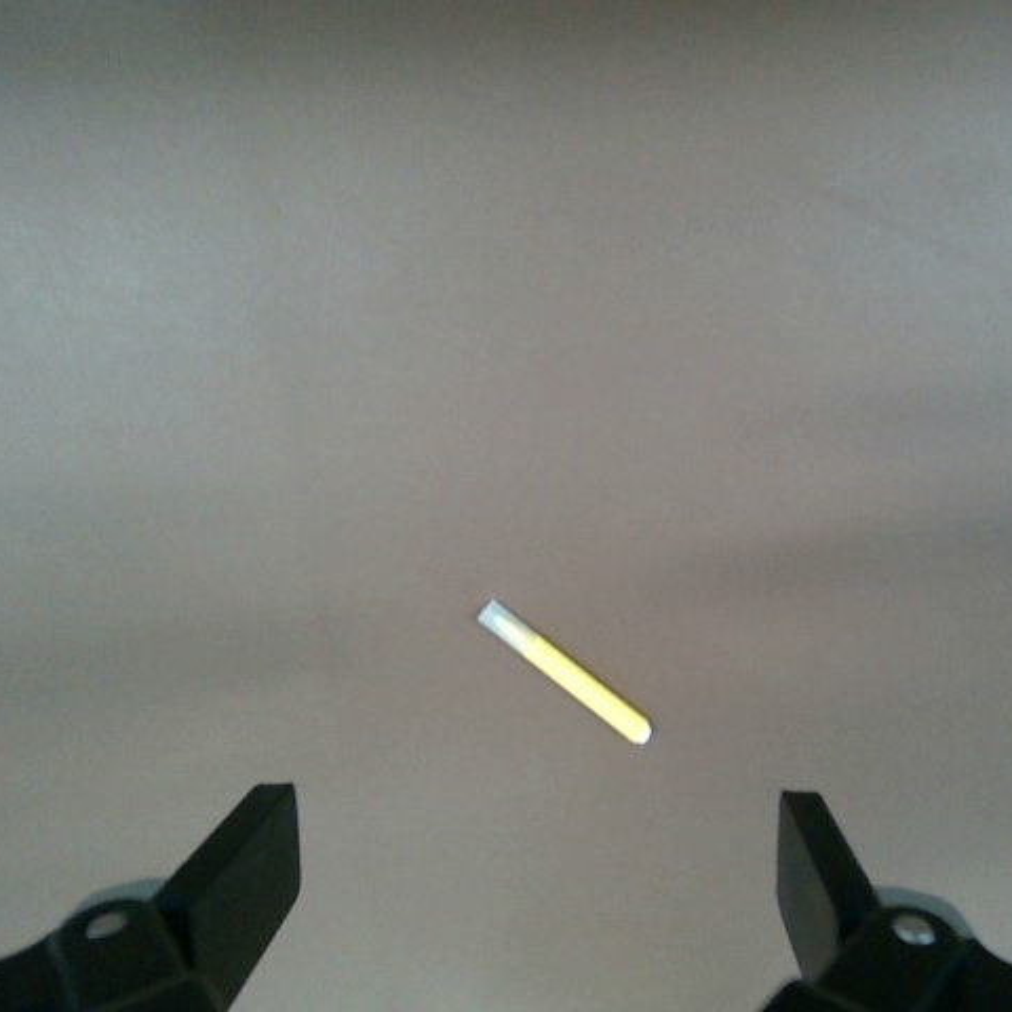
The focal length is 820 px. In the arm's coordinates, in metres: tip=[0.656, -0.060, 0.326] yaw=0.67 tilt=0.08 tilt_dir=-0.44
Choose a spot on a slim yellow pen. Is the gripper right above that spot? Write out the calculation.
Slim yellow pen: at (563, 673)
Going straight down, the gripper lands at: (556, 506)
Gap right in the picture: about 0.003 m
Gap up in the picture: about -0.104 m
Picture right, in the arm's axes = (cos(yaw), sin(yaw)) = (cos(0.67), sin(0.67)) = (0.784, 0.621)
Picture up, in the arm's axes = (-sin(yaw), cos(yaw)) = (-0.621, 0.784)
Move = gap right * picture right + gap up * picture up = 0.003 * (0.784, 0.621) + (-0.104) * (-0.621, 0.784) = (0.067, -0.080) m
New position = tip + move = (0.656, -0.060) + (0.067, -0.080) = (0.723, -0.140) m
Length of the move = sqrt(0.067^2 + (-0.080)^2) = 0.104 m
Lined up (within 0.02 m)? 0.104 >= 0.02, so no
